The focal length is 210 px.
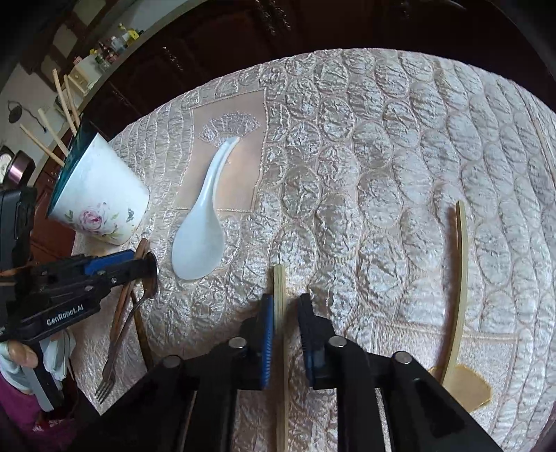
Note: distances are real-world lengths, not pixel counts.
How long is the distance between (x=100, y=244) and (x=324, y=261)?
0.321 meters

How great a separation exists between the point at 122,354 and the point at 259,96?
0.298m

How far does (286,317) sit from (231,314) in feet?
0.129

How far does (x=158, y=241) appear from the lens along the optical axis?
19.0cm

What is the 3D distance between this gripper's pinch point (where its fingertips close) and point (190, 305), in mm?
73

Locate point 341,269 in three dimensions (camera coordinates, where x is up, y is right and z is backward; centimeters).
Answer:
(-1.3, 3.6, -12.2)

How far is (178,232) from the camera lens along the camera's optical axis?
17.2 centimetres

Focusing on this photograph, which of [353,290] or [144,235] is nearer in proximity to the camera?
[353,290]

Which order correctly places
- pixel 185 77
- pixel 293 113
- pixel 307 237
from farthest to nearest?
pixel 185 77 → pixel 293 113 → pixel 307 237

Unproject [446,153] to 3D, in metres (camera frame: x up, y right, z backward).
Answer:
(0.072, 0.127, -0.115)

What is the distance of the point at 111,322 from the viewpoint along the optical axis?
17.8 cm

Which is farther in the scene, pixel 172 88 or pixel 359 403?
pixel 172 88

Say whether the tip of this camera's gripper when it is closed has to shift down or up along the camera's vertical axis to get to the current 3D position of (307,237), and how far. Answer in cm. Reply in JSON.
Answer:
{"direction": "up", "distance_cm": 4.3}

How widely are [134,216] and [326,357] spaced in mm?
252

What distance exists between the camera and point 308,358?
75mm

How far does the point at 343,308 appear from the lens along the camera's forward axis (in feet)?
0.370

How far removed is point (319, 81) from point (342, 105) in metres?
0.034

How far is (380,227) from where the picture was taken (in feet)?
0.404

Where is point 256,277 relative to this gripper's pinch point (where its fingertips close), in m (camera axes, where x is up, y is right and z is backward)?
(0.016, -0.017, -0.010)

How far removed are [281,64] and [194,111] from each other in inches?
4.62

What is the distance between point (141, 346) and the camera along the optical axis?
15.1cm

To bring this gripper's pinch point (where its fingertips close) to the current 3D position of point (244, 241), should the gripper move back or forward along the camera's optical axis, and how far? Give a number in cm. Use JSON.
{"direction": "forward", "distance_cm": 2.4}

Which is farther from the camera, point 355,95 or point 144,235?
point 144,235

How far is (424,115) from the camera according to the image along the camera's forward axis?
4.73 inches

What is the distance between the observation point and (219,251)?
0.158 m

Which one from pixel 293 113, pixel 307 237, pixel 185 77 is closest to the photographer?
pixel 307 237

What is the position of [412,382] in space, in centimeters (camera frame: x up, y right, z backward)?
(-4.6, 4.5, -5.2)
